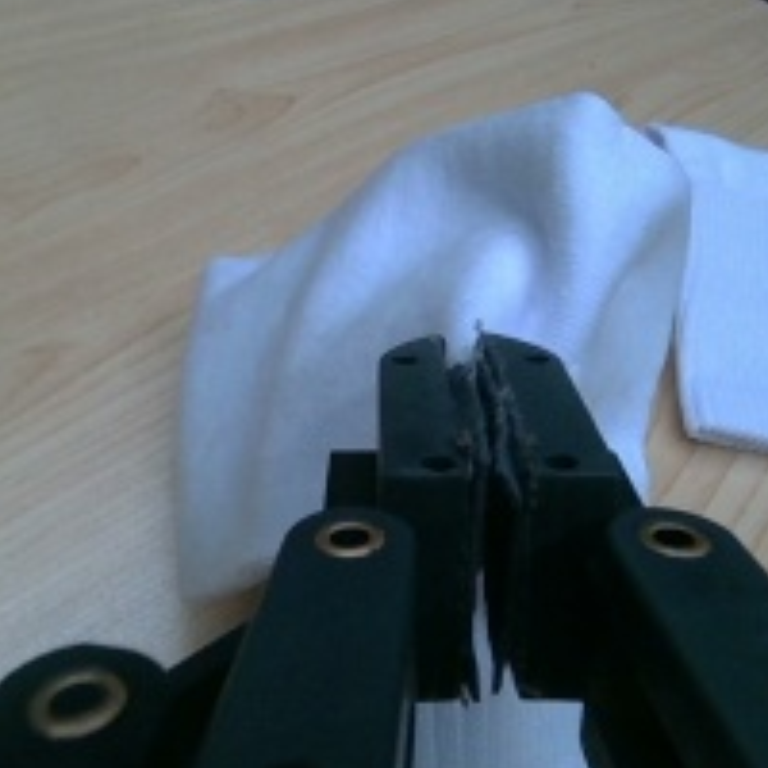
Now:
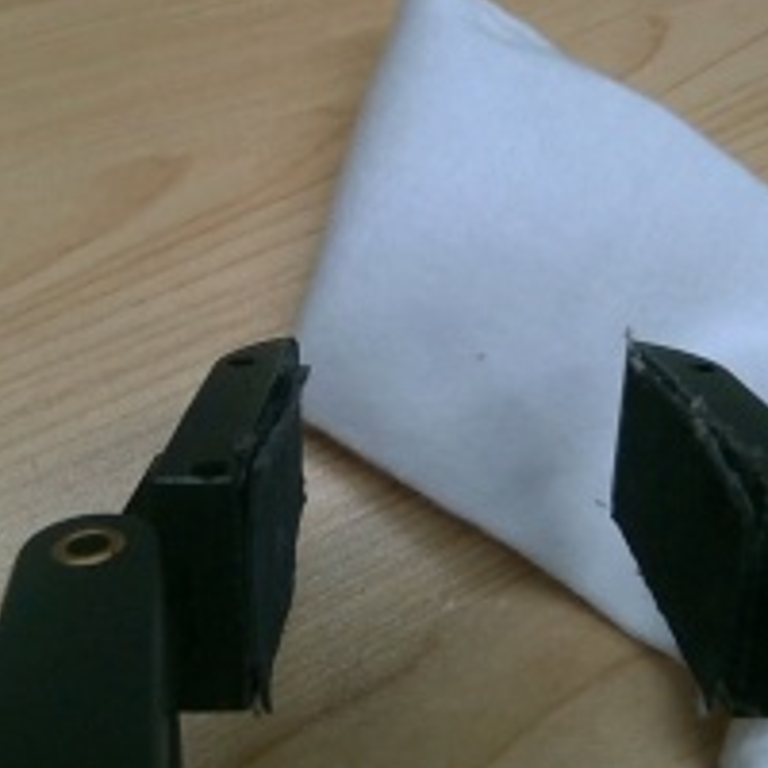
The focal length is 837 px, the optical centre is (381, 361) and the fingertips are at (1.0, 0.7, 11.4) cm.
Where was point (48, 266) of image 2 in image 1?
out of view
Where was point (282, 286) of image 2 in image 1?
[3, 491]
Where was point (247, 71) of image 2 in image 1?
out of view
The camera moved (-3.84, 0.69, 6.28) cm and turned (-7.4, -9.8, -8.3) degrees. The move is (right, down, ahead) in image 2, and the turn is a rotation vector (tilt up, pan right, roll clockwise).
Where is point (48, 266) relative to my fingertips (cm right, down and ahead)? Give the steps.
Match in image 1: out of view, so can't triangulate
Depth by eye ≈ 13.7 cm
Right of the camera = (x − centre x) × depth / focal length = (48 − 381) × 13.7 / 837 = -5.5 cm
Down from the camera = (y − centre y) × depth / focal length = (266 − 361) × 13.7 / 837 = -1.6 cm
Offset = (right, down, depth) − fingertips = (-5.5, -1.6, 13.7) − (1.0, 0.7, 11.4) = (-6.5, -2.3, 2.3) cm
If I closed now, would that point be between the fingertips? no
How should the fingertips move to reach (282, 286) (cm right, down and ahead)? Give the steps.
Match in image 1: (3, 491)
Lens distortion: small
With the camera's turn undone = (3, 491) rotated by (7.4, 9.8, 8.3) degrees = (160, 335)
Parallax in x = 160 − 282 = -122 px
Pixels from centre = 160 − 381 = -221 px
Depth = (focal length × move right − pixels from centre × move ahead) / parallax = (837 × (-3.84) − (-221) × 6.28) / (-122) = (-3214.08 − (-1387.88)) / (-122) = -1826.2 / (-122) = 15.0 cm
Right of the camera = (x − centre x) × depth / focal length = (282 − 381) × 15.0 / 837 = -1.8 cm
Down from the camera = (y − centre y) × depth / focal length = (286 − 361) × 15.0 / 837 = -1.3 cm
Offset = (right, down, depth) − fingertips = (-1.8, -1.3, 15.0) − (1.0, 0.7, 11.4) = (-2.8, -2.0, 3.6) cm
If I closed now, would that point be between the fingertips? no
